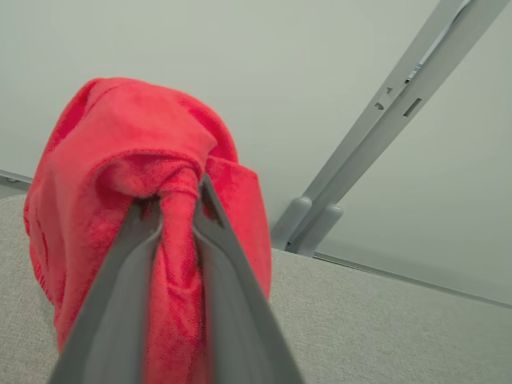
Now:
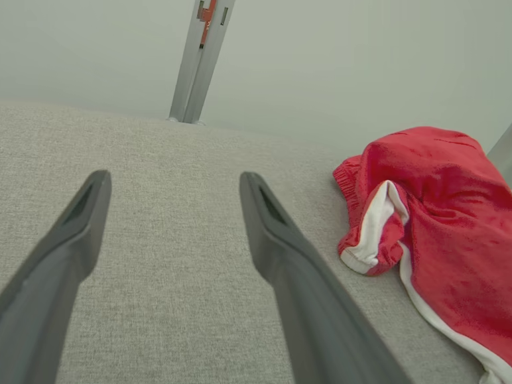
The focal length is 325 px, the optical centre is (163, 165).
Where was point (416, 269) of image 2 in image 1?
out of view
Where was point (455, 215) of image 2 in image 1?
out of view
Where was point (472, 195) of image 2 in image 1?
out of view
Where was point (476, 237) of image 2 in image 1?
out of view
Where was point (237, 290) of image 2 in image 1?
out of view
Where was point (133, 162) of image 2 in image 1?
out of view
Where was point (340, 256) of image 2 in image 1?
out of view
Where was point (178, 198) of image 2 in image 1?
out of view
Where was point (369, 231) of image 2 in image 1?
out of view
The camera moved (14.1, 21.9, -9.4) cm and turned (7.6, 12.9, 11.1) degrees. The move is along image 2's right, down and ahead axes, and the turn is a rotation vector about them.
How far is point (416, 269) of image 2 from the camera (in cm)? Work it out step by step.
Same point in image 1: out of view, so can't triangulate
Depth ≈ 25.3 cm
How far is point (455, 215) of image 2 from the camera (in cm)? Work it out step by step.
Same point in image 1: out of view, so can't triangulate
Depth ≈ 24.5 cm
